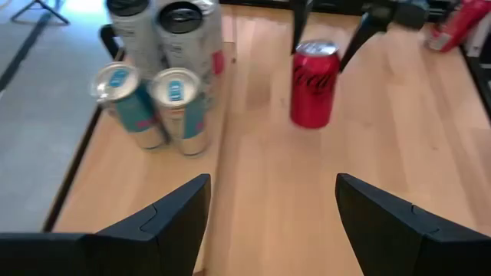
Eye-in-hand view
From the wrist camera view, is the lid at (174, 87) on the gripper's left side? Yes.
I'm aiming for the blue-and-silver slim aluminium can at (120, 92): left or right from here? Left.
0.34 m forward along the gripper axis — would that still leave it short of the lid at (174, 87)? No.
